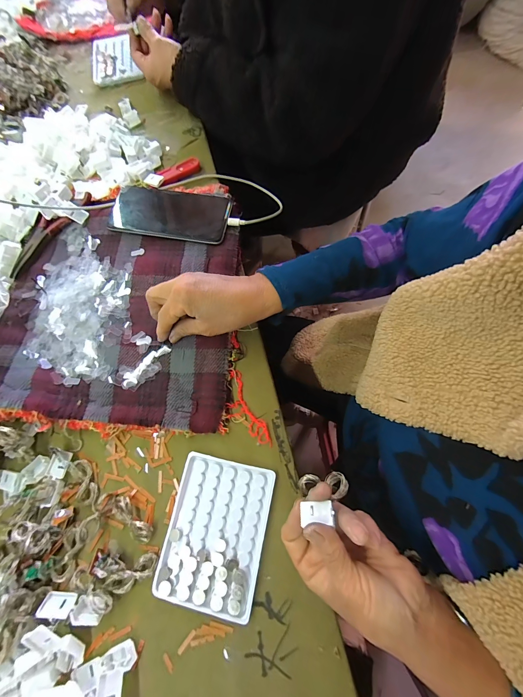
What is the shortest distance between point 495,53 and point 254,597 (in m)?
2.570

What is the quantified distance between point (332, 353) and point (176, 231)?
0.915 ft

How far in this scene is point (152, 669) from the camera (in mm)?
259

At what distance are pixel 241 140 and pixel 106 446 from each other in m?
0.490

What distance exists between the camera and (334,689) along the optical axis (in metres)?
0.246

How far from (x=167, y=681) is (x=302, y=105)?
66.7cm

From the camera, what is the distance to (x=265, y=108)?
416 millimetres

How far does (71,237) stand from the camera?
0.402 meters

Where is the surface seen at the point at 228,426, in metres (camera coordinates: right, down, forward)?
(-0.035, 0.086, 0.321)

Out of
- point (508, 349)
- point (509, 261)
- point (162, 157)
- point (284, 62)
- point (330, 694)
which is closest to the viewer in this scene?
point (509, 261)

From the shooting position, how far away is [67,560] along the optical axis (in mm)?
289

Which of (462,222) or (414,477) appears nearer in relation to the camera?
(462,222)

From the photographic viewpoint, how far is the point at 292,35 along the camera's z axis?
0.375 metres

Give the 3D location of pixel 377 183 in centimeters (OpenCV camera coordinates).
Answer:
(25.1, -35.8, 63.6)

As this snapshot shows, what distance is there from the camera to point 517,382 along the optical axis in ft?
0.628

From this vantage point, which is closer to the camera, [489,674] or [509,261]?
[509,261]

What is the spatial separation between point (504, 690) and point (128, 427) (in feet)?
1.232

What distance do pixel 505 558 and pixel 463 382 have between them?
0.415 ft

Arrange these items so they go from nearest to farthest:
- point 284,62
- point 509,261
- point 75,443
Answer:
1. point 509,261
2. point 75,443
3. point 284,62

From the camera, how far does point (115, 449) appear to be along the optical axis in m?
0.323

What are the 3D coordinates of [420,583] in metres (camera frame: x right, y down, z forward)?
(0.126, 0.186, 0.233)

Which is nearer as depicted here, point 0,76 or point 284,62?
point 284,62

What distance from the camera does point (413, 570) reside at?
239 millimetres
